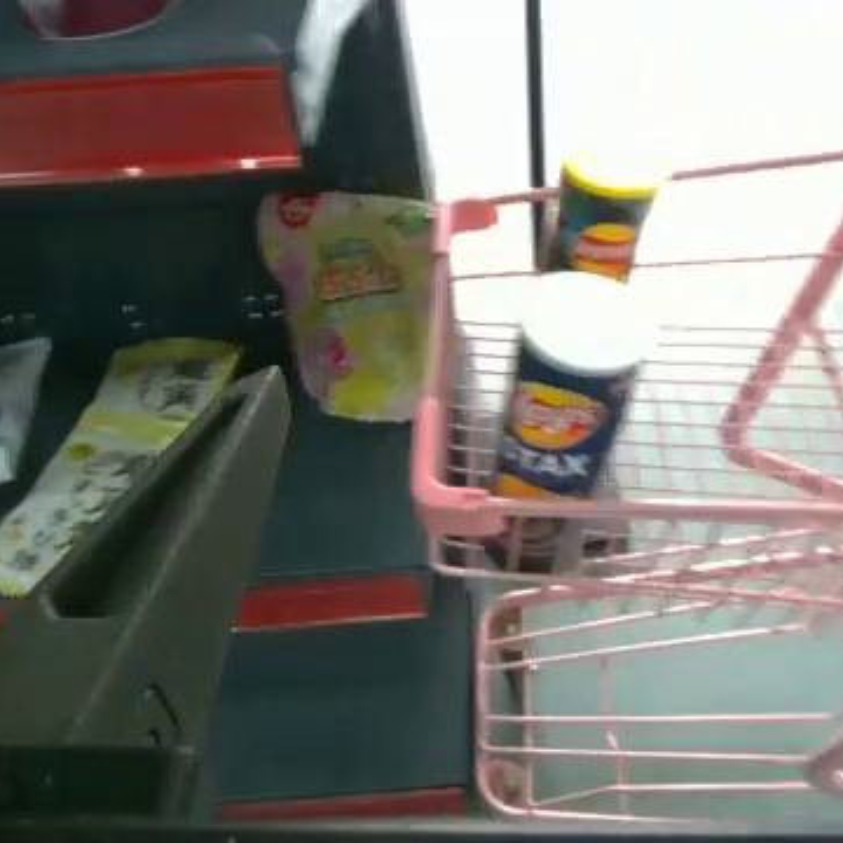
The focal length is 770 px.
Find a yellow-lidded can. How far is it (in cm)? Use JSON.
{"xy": [605, 216], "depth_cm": 48.5}
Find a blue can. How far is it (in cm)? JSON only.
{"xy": [572, 410], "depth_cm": 39.5}
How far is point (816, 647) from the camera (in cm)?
105.6
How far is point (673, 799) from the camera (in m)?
0.95
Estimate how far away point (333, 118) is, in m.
0.64
